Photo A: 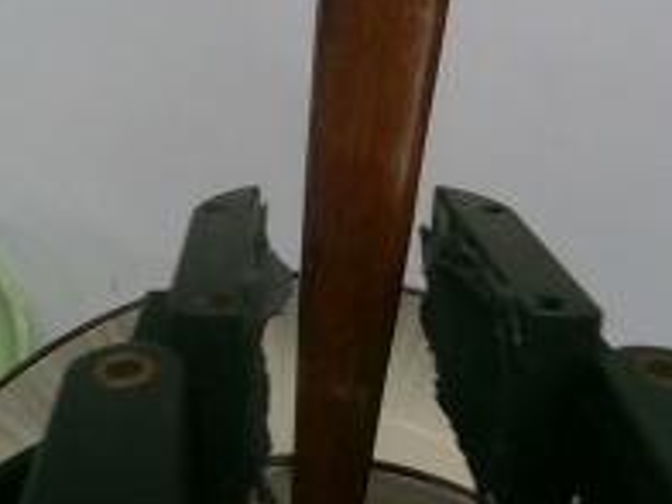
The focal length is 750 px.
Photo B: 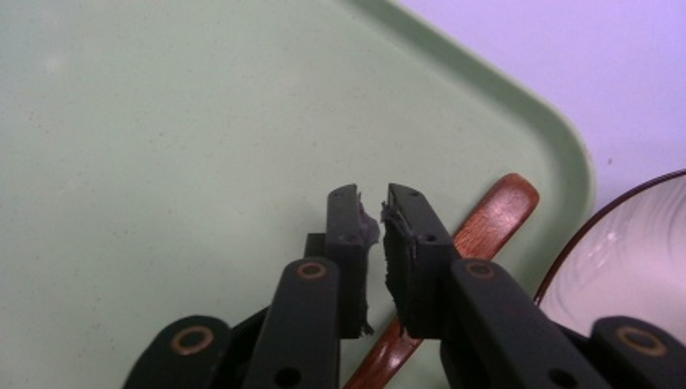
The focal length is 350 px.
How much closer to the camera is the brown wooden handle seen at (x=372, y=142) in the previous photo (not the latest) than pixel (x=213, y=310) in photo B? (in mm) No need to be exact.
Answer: 44mm
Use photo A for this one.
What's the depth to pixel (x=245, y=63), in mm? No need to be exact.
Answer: about 209mm
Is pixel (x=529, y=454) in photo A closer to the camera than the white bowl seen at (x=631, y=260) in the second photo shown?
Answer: yes
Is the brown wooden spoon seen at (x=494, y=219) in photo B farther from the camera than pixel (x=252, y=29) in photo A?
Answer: no
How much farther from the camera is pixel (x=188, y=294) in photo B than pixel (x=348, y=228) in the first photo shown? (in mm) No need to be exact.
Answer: 43mm
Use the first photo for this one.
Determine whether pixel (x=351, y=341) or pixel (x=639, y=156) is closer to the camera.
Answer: pixel (x=351, y=341)
